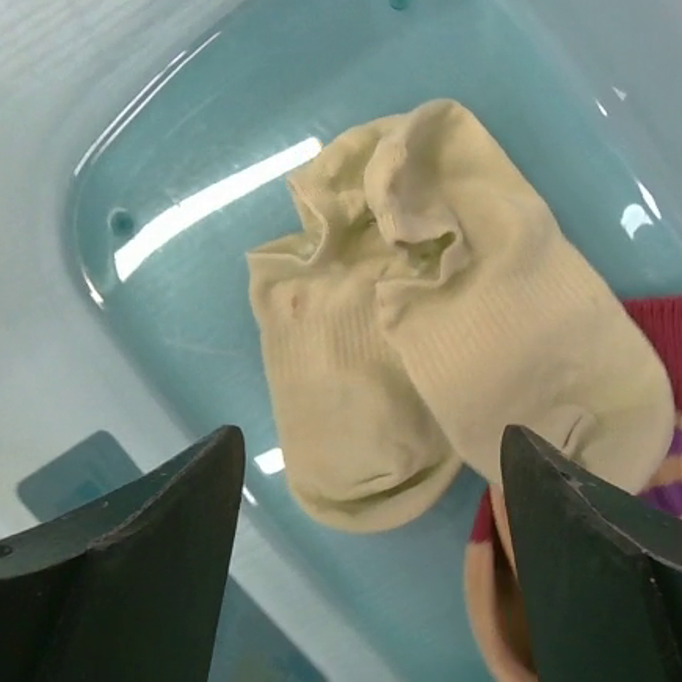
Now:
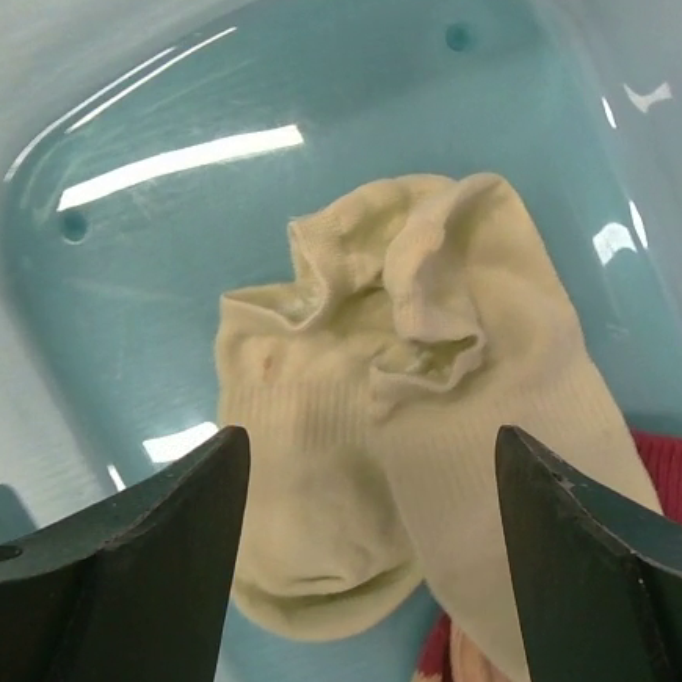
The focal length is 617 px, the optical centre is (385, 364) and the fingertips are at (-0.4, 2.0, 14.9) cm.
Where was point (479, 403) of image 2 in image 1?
[472, 293]
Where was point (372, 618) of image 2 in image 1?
[425, 502]
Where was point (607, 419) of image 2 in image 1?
[592, 288]
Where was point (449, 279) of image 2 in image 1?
[426, 195]
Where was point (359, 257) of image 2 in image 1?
[349, 194]
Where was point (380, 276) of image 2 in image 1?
[366, 203]
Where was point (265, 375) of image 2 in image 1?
[295, 313]
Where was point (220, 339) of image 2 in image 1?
[252, 289]
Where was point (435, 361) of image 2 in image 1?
[430, 267]
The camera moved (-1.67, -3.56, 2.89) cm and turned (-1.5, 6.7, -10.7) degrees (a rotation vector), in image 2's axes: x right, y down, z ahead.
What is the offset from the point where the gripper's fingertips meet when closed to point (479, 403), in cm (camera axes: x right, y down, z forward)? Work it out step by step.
Same point in image 1: (472, 293)
Lens distortion: small
Corrected for the turn = (472, 293) rotated by (1.5, -6.7, 10.7) degrees = (413, 288)
Disparity in y = 288 - 403 = -115 px
Pixels from centre = 288 - 364 = -76 px
Depth = (focal length * move down - pixels from centre * move ahead) / disparity = (617 * (-3.56) - (-76) * 2.89) / (-115) = (-2196.52 - (-219.64)) / (-115) = -1976.88 / (-115) = 17.2 cm
Right of the camera = (x - centre x) * depth / focal length = (479 - 385) * 17.2 / 617 = 2.6 cm
Down from the camera = (y - centre y) * depth / focal length = (403 - 364) * 17.2 / 617 = 1.1 cm
From the fingertips = (right, down, depth) - fingertips = (2.6, 1.1, 17.2) - (-0.4, 2.0, 14.9) = (3.0, -0.9, 2.3) cm
Would the fingertips close on that exact spot? no
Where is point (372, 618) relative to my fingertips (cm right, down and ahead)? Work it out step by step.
Same point in image 1: (425, 502)
Lens distortion: small
Corrected for the turn = (425, 502) rotated by (1.5, -6.7, 10.7) degrees = (328, 484)
Disparity in y = 484 - 618 = -134 px
Pixels from centre = 484 - 364 = 120 px
Depth = (focal length * move down - pixels from centre * move ahead) / disparity = (617 * (-3.56) - 120 * 2.89) / (-134) = (-2196.52 - 346.8) / (-134) = -2543.32 / (-134) = 19.0 cm
Right of the camera = (x - centre x) * depth / focal length = (372 - 385) * 19.0 / 617 = -0.4 cm
Down from the camera = (y - centre y) * depth / focal length = (618 - 364) * 19.0 / 617 = 7.8 cm
From the fingertips = (right, down, depth) - fingertips = (-0.4, 7.8, 19.0) - (-0.4, 2.0, 14.9) = (0.0, 5.8, 4.1) cm
Would the fingertips close on that exact spot? no
